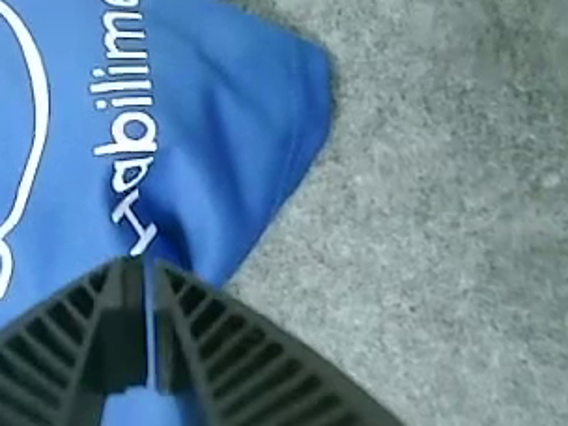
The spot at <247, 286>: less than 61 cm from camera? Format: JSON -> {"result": true}
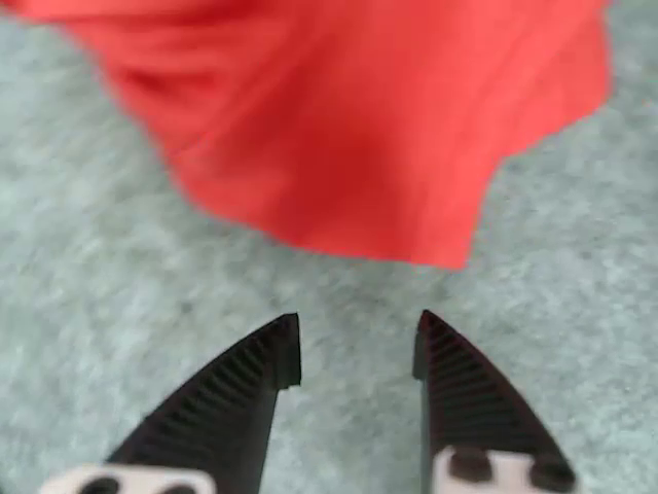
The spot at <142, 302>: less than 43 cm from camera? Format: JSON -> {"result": true}
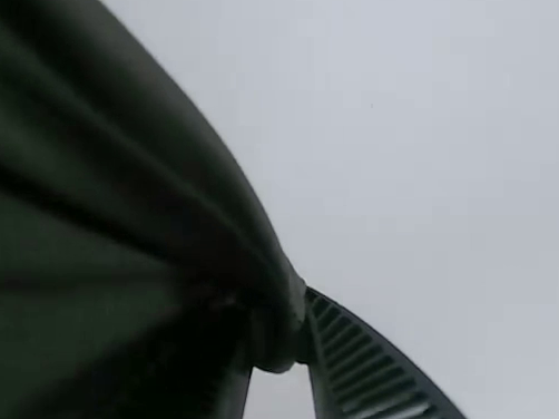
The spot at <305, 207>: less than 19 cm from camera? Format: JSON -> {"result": false}
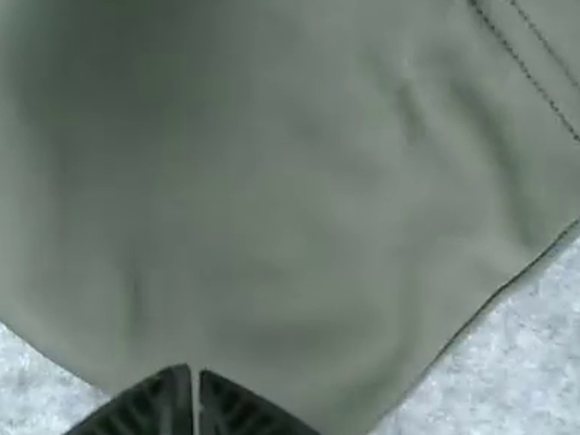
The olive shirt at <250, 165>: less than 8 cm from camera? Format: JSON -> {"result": false}
